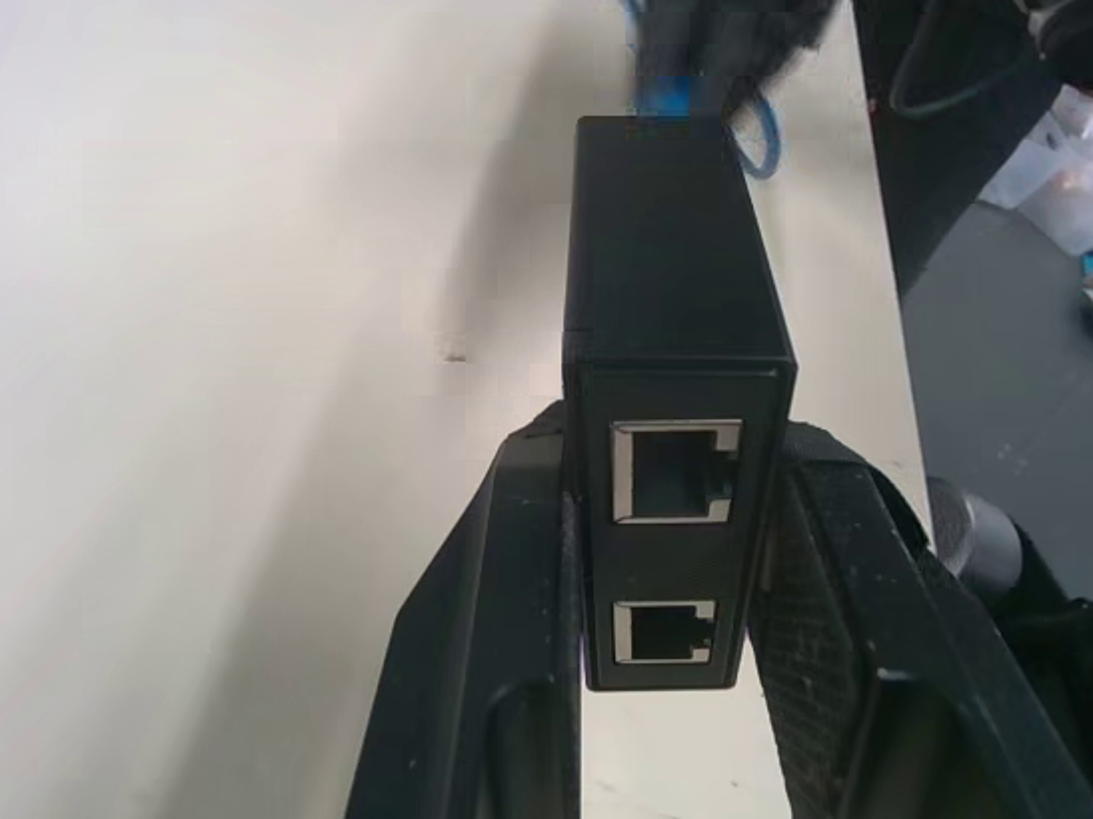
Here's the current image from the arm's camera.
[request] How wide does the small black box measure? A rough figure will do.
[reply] 21 mm
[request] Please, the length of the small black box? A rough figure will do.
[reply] 74 mm
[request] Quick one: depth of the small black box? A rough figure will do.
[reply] 72 mm
